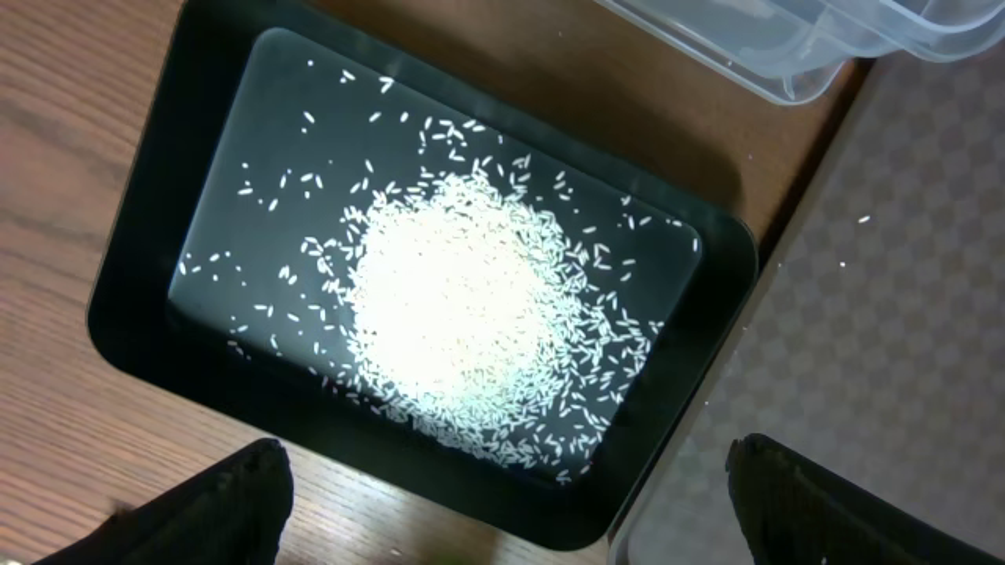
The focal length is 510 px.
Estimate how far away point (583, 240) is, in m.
0.262
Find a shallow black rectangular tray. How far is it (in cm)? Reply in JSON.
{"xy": [559, 517], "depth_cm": 27.8}
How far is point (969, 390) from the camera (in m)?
0.278
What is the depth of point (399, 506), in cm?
29.9
